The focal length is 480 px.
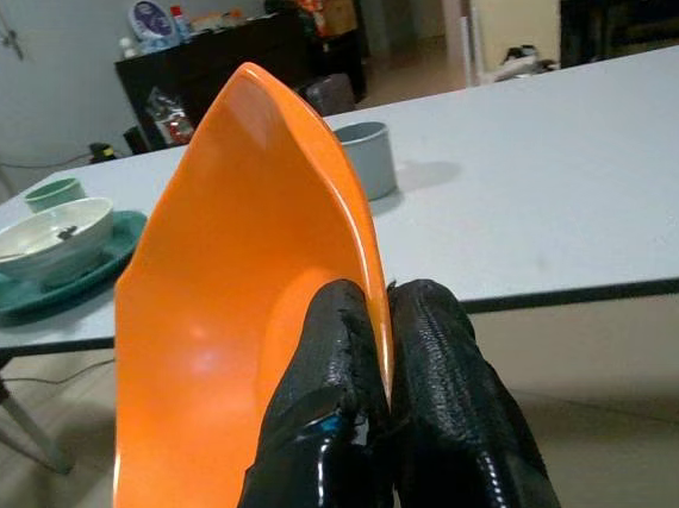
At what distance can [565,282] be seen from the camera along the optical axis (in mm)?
343

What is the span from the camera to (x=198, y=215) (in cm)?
18.4

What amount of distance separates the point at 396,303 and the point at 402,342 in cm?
1.1

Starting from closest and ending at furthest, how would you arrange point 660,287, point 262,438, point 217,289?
1. point 262,438
2. point 217,289
3. point 660,287

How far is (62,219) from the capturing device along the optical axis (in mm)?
630

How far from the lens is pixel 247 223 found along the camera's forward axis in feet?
0.57

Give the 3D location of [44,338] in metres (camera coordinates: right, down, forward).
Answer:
(-0.291, 0.083, 0.479)

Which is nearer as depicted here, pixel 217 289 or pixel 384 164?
pixel 217 289

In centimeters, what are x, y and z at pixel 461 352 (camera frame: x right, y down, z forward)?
(1.7, 1.4, 6.9)

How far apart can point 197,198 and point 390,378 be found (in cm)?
12.9

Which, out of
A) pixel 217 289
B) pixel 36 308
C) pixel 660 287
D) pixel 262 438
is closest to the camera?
pixel 262 438

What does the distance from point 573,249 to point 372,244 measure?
340 millimetres

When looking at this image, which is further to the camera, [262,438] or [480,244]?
[480,244]

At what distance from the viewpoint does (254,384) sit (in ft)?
0.64

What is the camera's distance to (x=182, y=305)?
204 millimetres

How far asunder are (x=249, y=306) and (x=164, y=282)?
0.128ft

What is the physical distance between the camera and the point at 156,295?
0.20 m

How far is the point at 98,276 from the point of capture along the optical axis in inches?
20.87

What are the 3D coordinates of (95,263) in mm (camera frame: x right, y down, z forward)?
(-289, 11, 575)

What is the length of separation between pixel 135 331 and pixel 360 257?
15.4cm

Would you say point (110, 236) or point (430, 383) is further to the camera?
point (110, 236)

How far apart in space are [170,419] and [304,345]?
152mm

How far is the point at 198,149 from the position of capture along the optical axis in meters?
0.16
